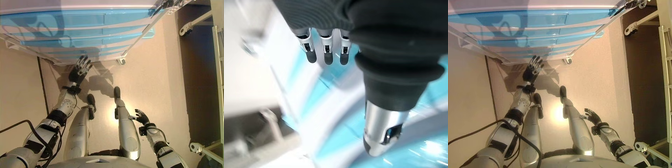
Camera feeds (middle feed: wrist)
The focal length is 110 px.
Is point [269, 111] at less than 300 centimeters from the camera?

Yep.

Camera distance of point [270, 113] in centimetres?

114.5

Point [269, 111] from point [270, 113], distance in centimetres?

3.8

